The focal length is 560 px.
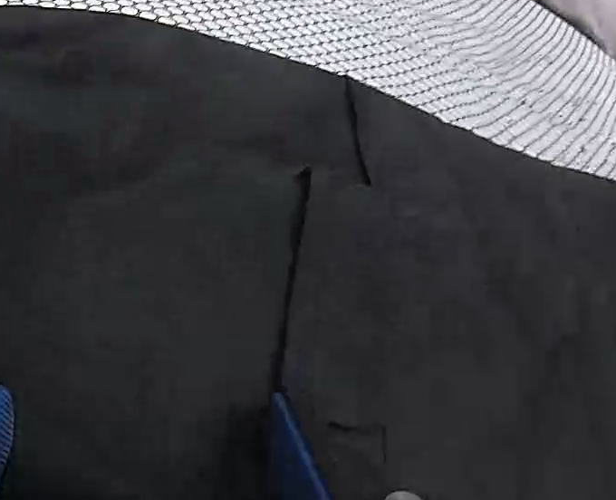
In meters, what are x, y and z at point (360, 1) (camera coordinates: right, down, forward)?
(0.051, -0.193, 0.415)

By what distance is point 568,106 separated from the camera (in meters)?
0.440

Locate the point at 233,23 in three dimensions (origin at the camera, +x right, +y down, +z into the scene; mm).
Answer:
(-39, -138, 322)

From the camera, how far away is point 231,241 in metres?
0.172

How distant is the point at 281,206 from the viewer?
0.607 ft

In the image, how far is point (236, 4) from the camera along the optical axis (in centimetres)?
34.1

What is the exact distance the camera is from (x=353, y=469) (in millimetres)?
96

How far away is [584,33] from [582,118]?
267 mm

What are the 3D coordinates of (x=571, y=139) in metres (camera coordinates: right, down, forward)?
(0.210, -0.083, 0.398)

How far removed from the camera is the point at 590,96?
0.481 m

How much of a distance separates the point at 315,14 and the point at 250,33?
7.1cm

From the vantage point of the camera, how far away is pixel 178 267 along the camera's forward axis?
0.529 feet

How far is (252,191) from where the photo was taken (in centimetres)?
18.4

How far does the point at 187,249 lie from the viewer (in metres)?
0.165
